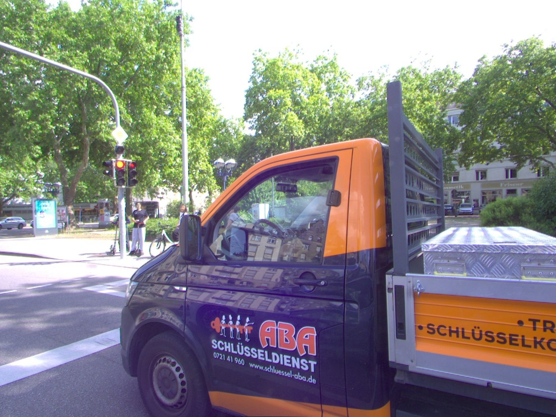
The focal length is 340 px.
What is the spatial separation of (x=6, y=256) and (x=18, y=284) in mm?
7103

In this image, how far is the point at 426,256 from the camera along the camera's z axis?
3113 mm

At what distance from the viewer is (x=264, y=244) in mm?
2383

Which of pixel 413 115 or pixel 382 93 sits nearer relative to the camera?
pixel 382 93

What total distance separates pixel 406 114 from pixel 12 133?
24.8 m

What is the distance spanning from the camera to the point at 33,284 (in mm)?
7289

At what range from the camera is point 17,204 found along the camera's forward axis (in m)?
69.0

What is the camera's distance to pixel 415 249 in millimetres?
2266

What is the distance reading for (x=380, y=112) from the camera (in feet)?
4.56

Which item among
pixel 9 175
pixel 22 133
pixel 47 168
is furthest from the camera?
pixel 47 168

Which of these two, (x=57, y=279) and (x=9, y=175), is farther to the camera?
(x=9, y=175)

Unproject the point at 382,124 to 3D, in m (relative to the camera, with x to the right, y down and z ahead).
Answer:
(0.42, -0.32, 1.39)

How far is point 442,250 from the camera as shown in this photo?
2.06 metres

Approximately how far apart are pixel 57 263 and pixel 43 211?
14.2 meters

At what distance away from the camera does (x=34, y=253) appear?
1277 cm

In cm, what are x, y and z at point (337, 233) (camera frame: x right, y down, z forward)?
(31, 13, 178)

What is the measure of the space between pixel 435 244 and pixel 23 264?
1252cm

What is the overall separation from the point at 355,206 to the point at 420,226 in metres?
0.95

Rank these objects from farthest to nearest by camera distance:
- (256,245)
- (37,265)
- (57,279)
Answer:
1. (37,265)
2. (57,279)
3. (256,245)

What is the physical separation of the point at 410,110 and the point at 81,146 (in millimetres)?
36333

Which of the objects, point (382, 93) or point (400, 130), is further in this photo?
point (400, 130)

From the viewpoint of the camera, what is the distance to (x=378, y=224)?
1730 mm

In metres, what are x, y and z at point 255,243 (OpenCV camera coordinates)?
(-0.18, 0.26, 2.69)
